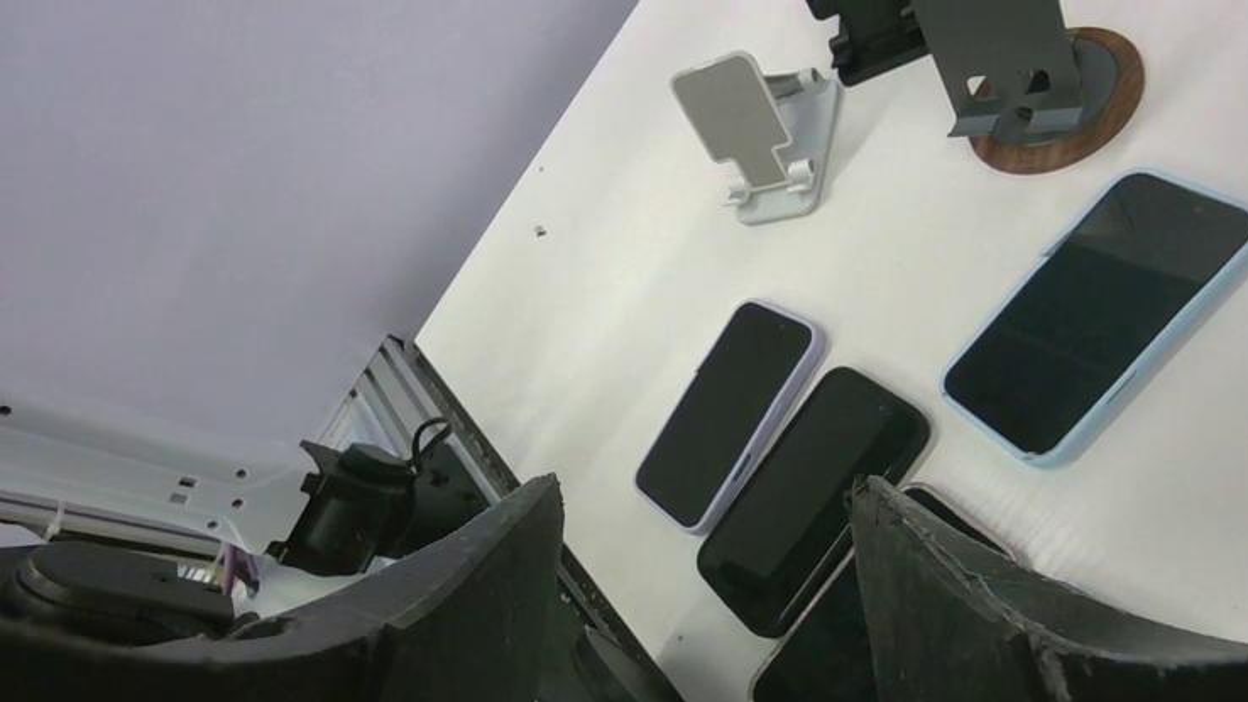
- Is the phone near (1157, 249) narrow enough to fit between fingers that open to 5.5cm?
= No.
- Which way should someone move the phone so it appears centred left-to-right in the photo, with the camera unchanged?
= left
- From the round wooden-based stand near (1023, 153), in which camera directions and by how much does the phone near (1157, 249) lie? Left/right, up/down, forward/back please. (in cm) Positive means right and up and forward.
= (3.8, -6.7, -6.0)
